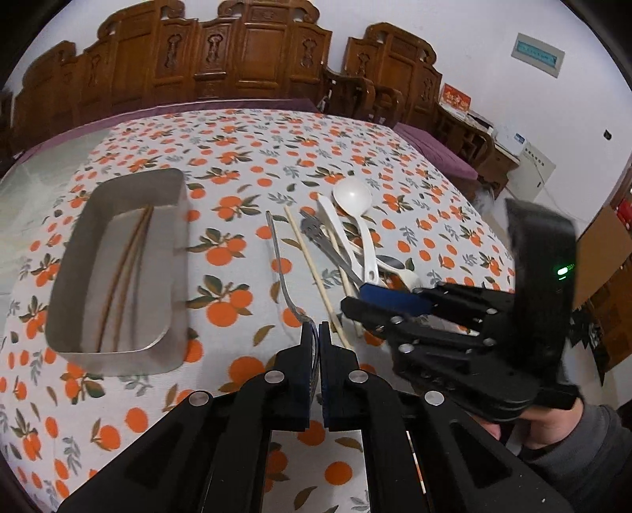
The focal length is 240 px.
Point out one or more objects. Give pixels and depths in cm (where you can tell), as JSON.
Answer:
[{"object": "metal fork", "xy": [277, 264], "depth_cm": 24.3}, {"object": "grey sleeve", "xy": [586, 452]}, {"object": "orange-print tablecloth", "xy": [237, 300], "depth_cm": 20.9}, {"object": "metal tray", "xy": [179, 276]}]

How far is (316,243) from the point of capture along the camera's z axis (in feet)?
0.897

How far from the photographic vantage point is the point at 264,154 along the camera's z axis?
0.381 meters

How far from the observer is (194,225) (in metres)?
0.250

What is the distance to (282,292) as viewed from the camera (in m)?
0.224

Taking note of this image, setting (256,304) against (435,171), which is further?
(435,171)

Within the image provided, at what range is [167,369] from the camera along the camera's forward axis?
0.492ft

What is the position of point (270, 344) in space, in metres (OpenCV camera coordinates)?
(-0.037, 0.062, 0.191)

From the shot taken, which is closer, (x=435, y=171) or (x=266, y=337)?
(x=266, y=337)

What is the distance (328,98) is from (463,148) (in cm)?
83.4

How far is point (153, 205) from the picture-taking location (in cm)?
24.7

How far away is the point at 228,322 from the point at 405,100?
1.609 meters

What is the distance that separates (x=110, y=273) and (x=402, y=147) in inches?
27.39

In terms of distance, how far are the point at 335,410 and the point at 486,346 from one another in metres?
0.095

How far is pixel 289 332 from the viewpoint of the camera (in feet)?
0.662

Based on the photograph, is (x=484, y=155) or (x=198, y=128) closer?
(x=198, y=128)

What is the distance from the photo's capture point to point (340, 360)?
0.310 feet

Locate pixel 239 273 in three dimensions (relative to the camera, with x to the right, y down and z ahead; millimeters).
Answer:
(-73, 5, 226)
